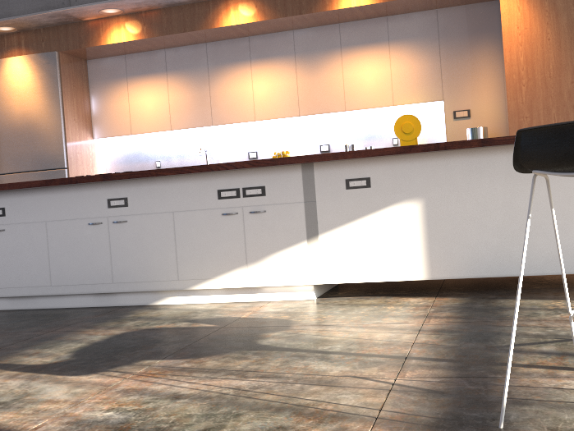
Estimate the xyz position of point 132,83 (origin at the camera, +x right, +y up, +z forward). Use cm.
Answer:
(-172, 147, 805)

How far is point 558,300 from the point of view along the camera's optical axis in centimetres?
415

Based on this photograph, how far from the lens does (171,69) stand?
26.0ft

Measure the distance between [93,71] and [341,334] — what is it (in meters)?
5.65

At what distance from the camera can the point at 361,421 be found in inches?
86.1

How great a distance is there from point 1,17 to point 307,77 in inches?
124

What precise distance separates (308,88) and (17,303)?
3620mm

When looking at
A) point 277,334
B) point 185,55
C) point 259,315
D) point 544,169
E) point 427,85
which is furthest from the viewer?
point 185,55

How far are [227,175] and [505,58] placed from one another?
9.78 feet

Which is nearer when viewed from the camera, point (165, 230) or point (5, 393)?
point (5, 393)

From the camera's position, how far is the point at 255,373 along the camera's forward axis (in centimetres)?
290

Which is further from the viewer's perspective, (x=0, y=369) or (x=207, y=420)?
(x=0, y=369)

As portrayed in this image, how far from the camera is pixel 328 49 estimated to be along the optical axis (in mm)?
7442

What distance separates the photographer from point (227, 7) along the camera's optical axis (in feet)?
23.4

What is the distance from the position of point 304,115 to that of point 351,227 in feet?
9.87

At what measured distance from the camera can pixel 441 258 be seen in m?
4.61

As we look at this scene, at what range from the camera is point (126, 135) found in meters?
8.11

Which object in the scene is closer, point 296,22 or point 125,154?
point 296,22

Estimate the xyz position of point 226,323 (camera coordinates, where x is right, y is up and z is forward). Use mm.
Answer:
(-350, -620, 4186)

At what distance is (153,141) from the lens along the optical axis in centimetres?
826

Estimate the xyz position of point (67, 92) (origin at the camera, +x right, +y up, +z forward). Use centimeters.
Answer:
(-236, 133, 777)

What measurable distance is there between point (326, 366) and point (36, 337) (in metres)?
2.01

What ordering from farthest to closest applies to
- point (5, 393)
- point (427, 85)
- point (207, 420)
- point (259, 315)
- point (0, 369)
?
point (427, 85) → point (259, 315) → point (0, 369) → point (5, 393) → point (207, 420)
